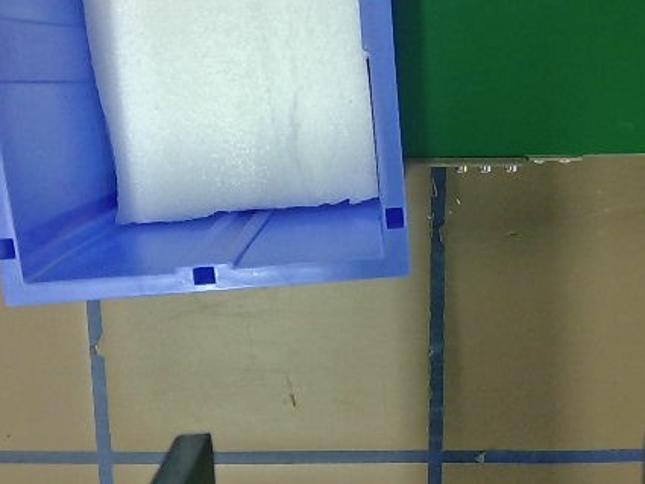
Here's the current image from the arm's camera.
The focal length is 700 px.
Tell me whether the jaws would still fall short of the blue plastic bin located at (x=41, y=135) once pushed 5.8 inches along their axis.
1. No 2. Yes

2.

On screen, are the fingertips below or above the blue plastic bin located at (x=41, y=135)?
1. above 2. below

2.

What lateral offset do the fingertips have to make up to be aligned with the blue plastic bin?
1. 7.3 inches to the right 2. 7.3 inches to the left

2.

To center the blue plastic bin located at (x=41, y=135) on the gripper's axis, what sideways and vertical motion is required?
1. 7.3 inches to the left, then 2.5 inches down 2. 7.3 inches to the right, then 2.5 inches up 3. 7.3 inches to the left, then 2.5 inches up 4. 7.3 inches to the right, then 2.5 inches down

3.

